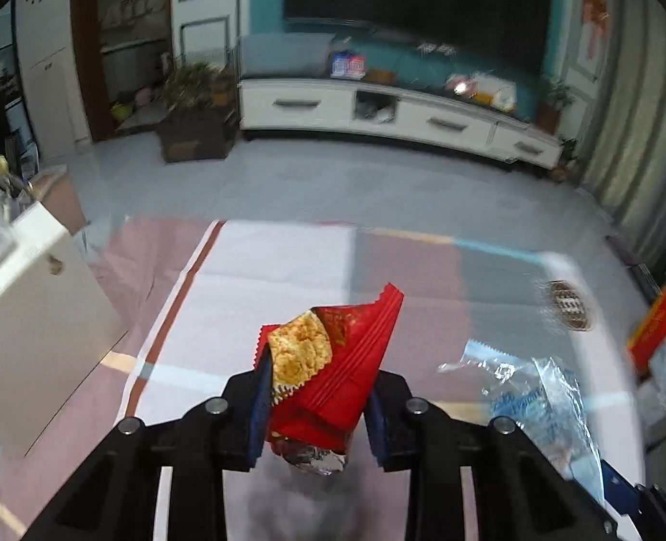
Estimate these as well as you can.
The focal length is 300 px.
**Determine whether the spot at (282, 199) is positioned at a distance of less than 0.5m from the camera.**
nope

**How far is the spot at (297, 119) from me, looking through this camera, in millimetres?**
about 1441mm

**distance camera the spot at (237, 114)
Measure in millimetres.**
about 1432mm

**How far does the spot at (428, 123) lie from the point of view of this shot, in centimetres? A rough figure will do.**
about 144cm

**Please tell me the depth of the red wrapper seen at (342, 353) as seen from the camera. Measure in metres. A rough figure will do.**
about 0.09m

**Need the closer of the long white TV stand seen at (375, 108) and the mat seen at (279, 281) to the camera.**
the mat

